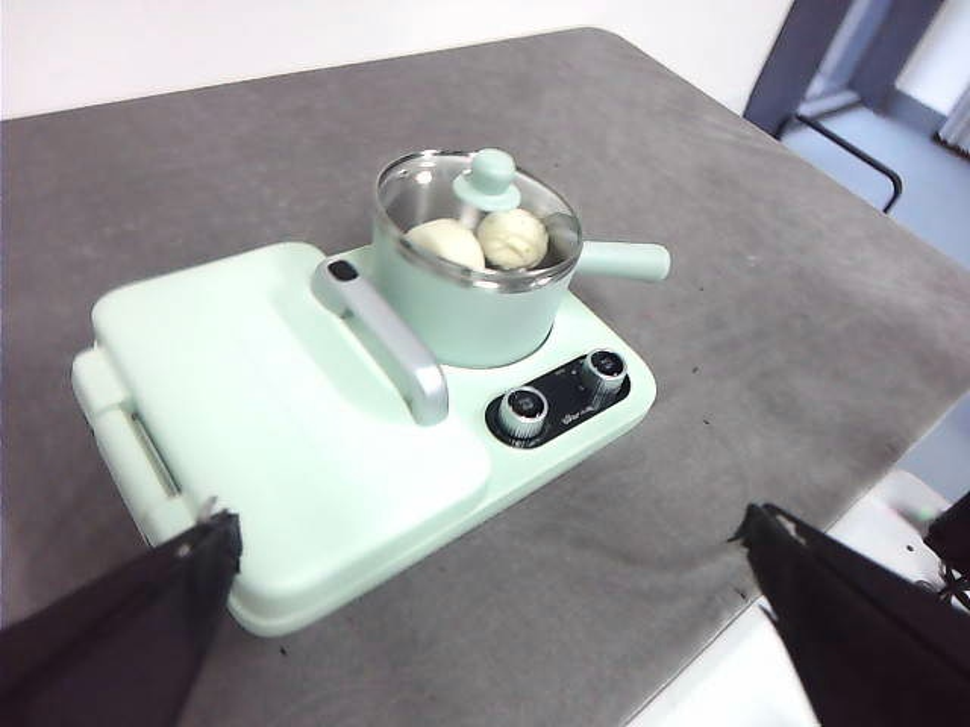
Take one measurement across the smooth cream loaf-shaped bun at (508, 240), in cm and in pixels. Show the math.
Physical size ≈ 5.3 cm
Endpoints: (480, 246), (546, 233)
Size in pixels = sqrt((546 - 480)^2 + (246 - 233)^2) = 67 px
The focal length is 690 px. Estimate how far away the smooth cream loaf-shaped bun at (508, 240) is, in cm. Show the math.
Depth = focal length * physical size / size in pixels = 690 * 5.3 / 67 = 54.6 cm
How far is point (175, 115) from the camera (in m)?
0.746
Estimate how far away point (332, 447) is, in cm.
41.1
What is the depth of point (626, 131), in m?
0.938
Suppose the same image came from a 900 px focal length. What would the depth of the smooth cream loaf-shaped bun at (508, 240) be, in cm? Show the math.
Depth = focal length * physical size / size in pixels = 900 * 5.3 / 67 = 71.2 cm
